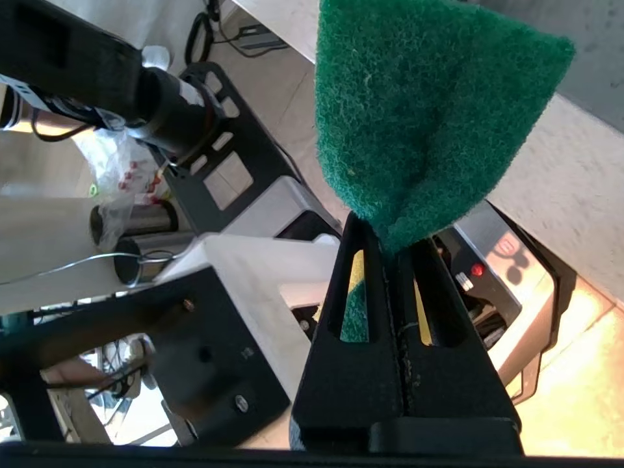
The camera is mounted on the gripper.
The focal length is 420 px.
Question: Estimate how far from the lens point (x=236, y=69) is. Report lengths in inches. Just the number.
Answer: 71.4

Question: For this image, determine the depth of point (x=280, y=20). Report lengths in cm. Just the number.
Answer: 48.9

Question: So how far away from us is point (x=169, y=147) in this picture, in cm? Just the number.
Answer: 53.4

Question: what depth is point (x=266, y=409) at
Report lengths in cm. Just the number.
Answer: 21.4

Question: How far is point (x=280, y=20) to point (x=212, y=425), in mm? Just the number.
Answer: 441

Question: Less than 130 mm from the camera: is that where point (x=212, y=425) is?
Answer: No

